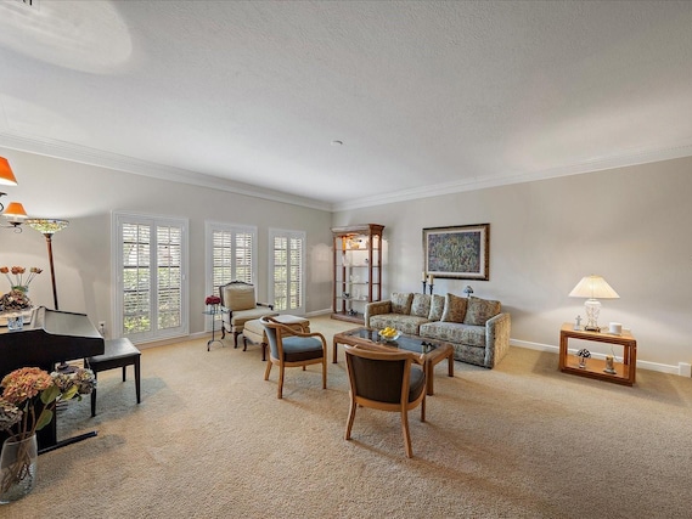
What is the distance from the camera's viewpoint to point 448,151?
4.03m

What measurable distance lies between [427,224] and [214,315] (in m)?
4.25

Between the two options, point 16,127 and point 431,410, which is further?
point 16,127

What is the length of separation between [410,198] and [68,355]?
562 centimetres

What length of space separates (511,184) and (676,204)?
194 cm

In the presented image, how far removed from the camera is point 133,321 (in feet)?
15.0

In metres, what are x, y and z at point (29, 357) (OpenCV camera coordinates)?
(-2.30, 0.72, 2.19)

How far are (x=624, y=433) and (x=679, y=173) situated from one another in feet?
10.9

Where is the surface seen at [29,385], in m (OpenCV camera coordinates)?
(-1.92, 0.77, 1.83)

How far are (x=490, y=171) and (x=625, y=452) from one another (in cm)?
393

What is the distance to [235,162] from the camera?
15.0ft

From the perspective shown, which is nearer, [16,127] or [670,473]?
[670,473]

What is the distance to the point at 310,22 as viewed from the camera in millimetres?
1904

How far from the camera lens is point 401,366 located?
85.9 inches

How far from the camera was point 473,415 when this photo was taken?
2764 millimetres

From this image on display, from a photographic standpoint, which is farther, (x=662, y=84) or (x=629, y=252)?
(x=629, y=252)

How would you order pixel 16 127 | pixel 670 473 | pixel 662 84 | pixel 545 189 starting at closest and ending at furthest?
1. pixel 670 473
2. pixel 662 84
3. pixel 16 127
4. pixel 545 189

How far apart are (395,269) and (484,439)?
4307 mm

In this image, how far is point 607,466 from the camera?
2.09 metres

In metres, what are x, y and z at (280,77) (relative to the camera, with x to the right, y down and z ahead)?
(-0.54, -1.50, 2.46)

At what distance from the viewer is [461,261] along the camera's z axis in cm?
549

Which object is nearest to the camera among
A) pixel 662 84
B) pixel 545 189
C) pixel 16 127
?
pixel 662 84

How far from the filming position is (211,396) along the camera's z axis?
10.2 feet
